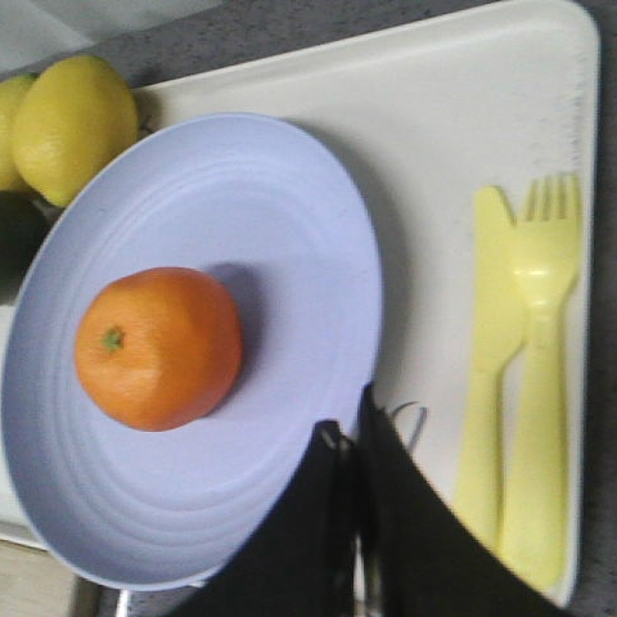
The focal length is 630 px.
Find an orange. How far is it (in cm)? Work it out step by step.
Position in the image: (160, 346)
Edges: (75, 348), (242, 348)
Span in the image = 242 - 75 = 167 px
Physical span ≈ 7.1 cm
Distance from the camera = focal length · physical span / span in the image = 630 · 7.1 / 167 = 26.8 cm
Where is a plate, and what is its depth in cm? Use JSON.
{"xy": [239, 198], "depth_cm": 34.1}
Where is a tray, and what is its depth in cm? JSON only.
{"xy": [440, 108], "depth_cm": 29.7}
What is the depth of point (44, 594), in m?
0.309
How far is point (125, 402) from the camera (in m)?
0.258
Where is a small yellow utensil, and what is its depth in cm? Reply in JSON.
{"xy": [499, 307], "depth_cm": 25.4}
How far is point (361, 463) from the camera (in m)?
0.096
